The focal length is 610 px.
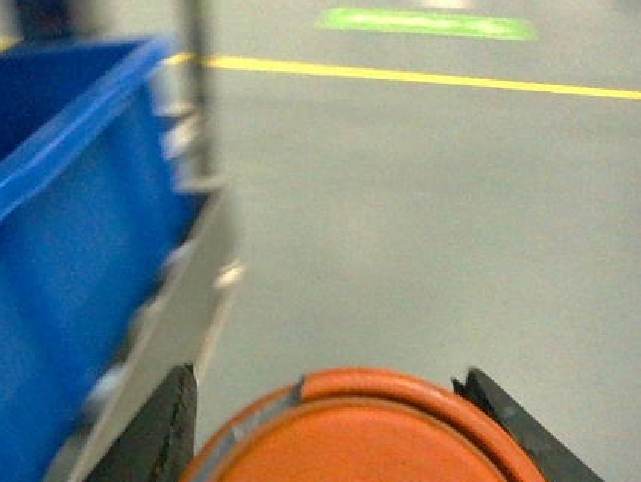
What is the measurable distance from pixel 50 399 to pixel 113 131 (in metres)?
0.187

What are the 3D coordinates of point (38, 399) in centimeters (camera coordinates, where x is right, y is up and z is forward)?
(-15.3, -8.6, 32.2)

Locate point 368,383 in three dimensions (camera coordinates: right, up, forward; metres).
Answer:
(0.006, -0.017, 0.074)

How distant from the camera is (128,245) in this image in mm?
463

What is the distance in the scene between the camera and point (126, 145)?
416 millimetres

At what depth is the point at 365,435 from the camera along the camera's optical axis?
0.071 m

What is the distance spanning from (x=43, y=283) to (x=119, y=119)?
0.153 meters

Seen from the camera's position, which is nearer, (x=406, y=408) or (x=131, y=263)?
(x=406, y=408)

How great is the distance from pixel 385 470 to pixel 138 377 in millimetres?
386

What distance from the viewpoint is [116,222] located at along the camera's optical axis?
44.5cm

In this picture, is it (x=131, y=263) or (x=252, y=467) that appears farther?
(x=131, y=263)

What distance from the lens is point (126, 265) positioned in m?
0.457

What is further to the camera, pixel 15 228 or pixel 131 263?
pixel 131 263

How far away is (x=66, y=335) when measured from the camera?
331 millimetres

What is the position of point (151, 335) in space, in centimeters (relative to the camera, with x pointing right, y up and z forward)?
(-12.8, -7.1, 45.3)

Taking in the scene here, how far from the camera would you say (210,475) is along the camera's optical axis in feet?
0.231

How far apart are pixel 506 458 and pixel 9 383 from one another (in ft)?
1.019

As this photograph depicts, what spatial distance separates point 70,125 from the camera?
32.0cm

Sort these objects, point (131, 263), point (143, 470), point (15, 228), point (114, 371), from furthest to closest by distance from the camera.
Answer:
point (131, 263), point (114, 371), point (15, 228), point (143, 470)

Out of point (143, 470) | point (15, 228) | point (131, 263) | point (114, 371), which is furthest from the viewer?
point (131, 263)

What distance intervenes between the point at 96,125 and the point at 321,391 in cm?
32.1

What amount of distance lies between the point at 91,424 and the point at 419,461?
33.0 centimetres

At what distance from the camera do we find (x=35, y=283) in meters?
0.317
